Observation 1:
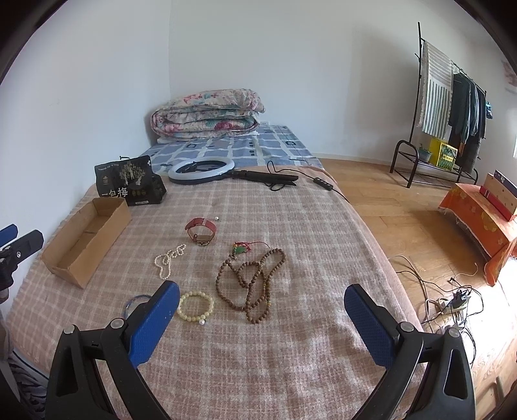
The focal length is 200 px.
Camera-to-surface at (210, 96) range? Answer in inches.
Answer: roughly 40.4 in
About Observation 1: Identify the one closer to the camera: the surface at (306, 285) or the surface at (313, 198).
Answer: the surface at (306, 285)
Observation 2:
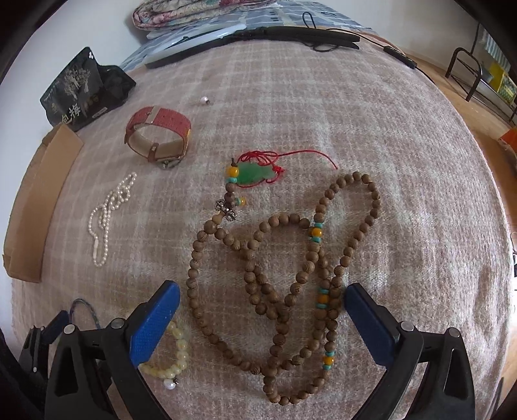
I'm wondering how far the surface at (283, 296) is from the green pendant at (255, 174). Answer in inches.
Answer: roughly 3.2 in
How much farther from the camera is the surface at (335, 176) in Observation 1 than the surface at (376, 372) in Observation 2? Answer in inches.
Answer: 55.4 in
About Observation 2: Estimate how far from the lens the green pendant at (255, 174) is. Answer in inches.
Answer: roughly 5.2 in
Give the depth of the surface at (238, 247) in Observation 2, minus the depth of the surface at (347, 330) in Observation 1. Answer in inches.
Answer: -5.0 in
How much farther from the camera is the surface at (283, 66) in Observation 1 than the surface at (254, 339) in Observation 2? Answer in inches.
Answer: 45.8 in
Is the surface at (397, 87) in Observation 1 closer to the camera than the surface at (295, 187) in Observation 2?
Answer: no
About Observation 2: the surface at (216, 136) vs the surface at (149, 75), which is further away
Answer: the surface at (149, 75)
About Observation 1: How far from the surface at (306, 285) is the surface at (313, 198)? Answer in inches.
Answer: roughly 11.4 in
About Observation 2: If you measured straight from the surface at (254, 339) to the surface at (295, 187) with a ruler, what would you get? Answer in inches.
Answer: roughly 3.9 in
